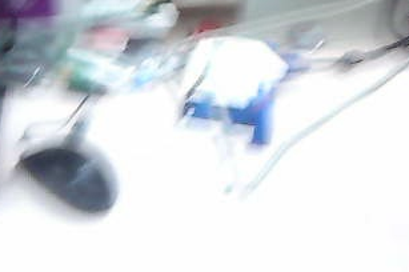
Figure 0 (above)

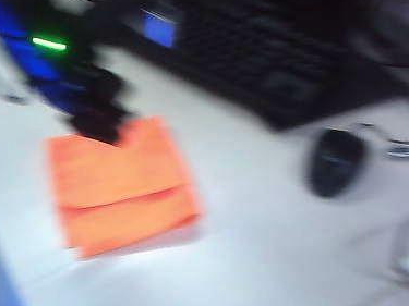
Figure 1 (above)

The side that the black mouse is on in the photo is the right.
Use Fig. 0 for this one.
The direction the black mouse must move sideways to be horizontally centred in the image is right.
